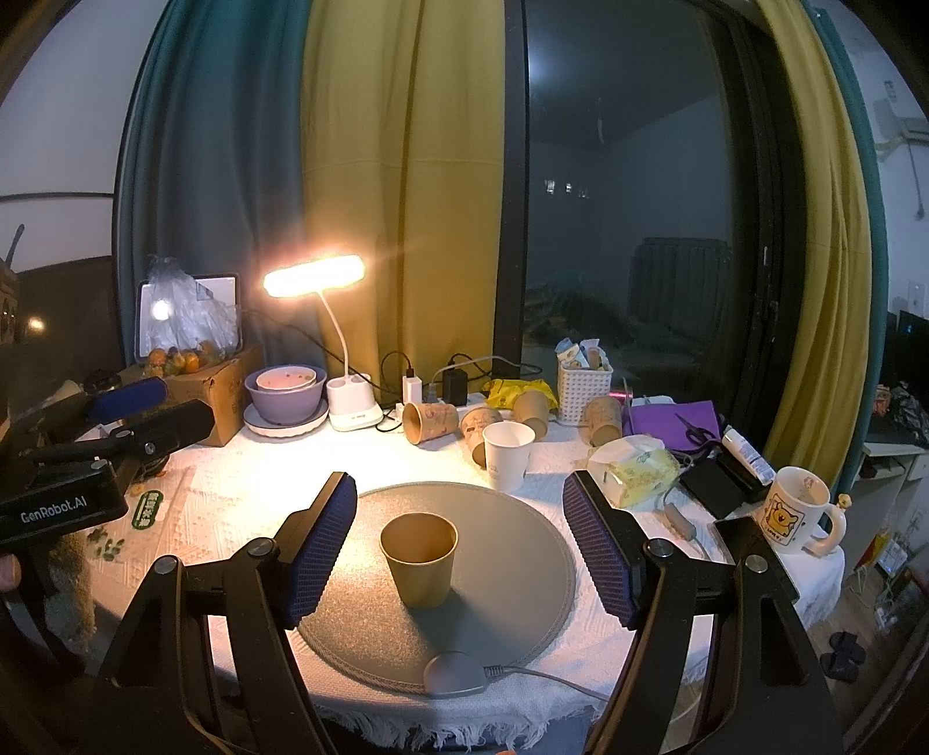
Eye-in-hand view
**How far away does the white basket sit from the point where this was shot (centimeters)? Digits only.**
63.6

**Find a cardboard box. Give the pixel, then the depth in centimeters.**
215,389, 50.3 cm

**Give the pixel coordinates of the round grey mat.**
518,539

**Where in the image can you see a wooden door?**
Not in view.

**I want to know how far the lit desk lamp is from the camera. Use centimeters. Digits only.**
48.4

